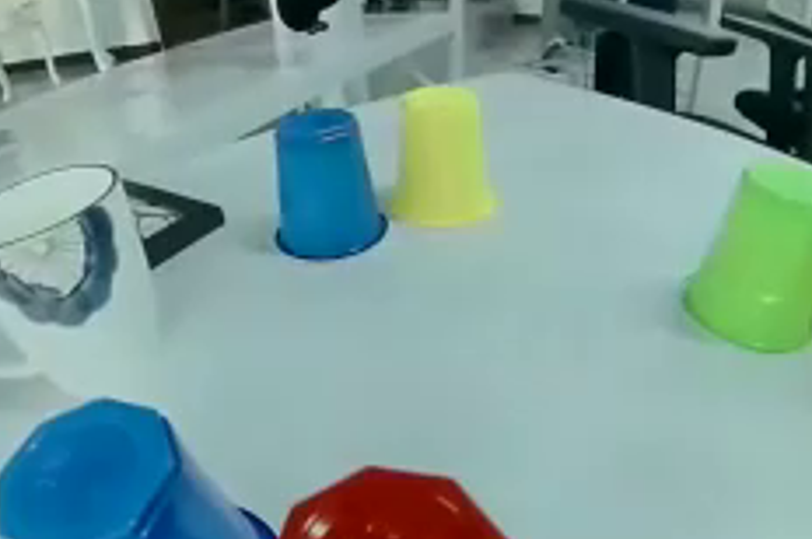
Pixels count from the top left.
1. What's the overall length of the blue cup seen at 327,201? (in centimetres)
~8.7 centimetres
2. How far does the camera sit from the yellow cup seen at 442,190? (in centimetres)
~33.2 centimetres
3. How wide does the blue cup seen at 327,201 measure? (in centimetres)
~5.4 centimetres
